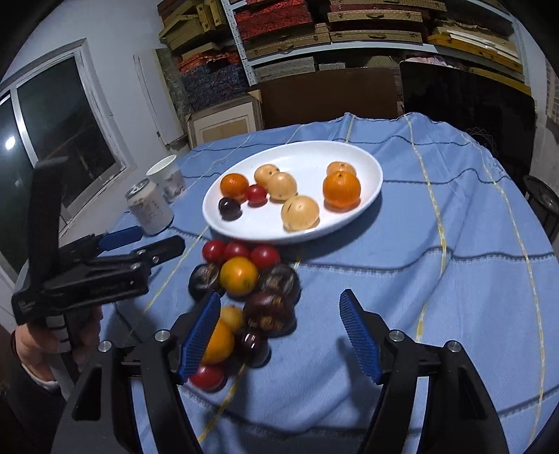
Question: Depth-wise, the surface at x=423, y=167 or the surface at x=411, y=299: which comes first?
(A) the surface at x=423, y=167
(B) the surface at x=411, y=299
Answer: B

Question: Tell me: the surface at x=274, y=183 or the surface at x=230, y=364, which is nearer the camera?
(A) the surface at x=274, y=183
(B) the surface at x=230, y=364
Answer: B

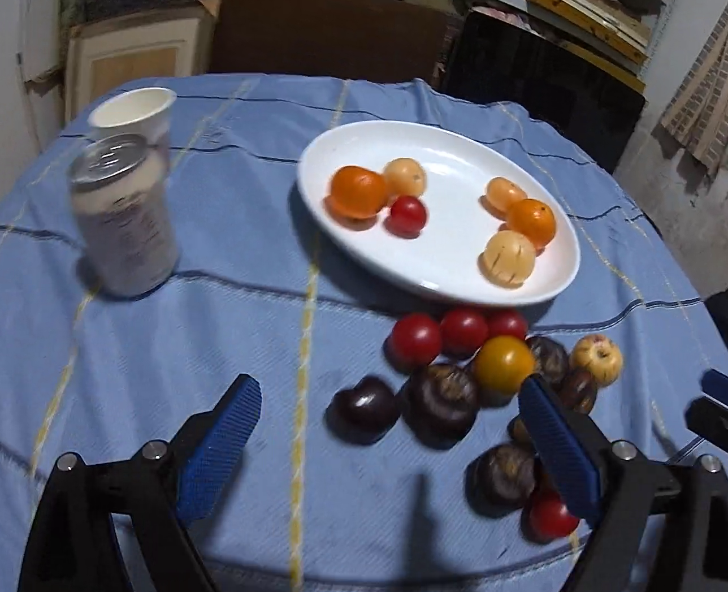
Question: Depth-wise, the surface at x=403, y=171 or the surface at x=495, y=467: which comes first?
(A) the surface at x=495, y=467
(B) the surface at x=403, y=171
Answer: A

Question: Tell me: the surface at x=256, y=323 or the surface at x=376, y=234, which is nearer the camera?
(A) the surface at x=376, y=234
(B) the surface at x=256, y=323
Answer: B

